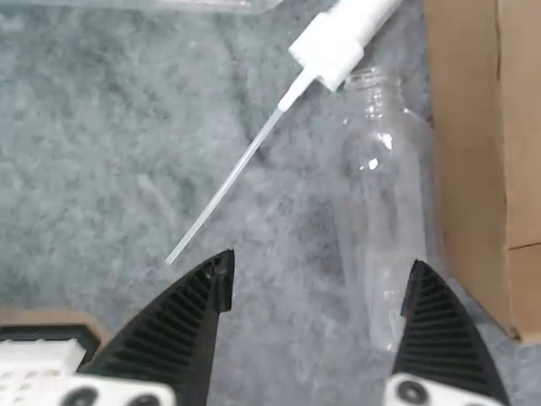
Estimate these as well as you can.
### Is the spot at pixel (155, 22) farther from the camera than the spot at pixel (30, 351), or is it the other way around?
spot at pixel (30, 351)

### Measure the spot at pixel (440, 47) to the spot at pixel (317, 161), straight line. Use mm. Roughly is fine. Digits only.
63

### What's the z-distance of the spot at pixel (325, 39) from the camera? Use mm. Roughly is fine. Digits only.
142

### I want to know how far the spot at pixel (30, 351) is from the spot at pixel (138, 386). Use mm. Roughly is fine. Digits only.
135

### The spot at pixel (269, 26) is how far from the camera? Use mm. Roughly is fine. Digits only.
144

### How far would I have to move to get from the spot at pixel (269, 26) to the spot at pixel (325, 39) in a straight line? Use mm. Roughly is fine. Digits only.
22

